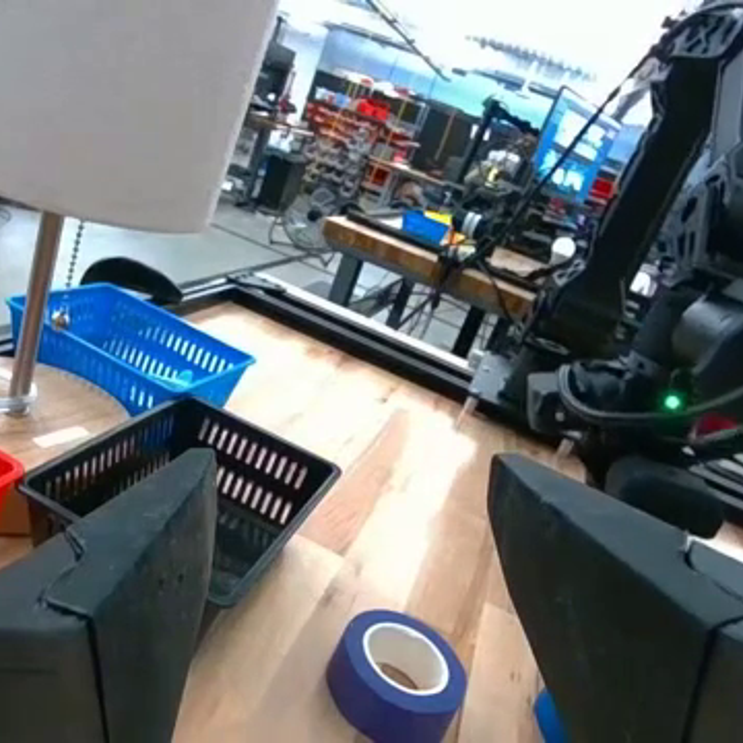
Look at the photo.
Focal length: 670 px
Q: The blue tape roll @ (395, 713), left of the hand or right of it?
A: Right, judging by the image.
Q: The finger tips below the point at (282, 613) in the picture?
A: No.
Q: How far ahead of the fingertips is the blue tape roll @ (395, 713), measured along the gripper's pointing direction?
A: Approx. 13.2 centimeters.
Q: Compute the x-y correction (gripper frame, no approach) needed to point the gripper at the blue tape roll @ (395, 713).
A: Shift 3.4 centimeters right and 18.7 centimeters down.
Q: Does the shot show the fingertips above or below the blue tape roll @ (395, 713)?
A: The fingertips appear above the blue tape roll @ (395, 713) in the shot.
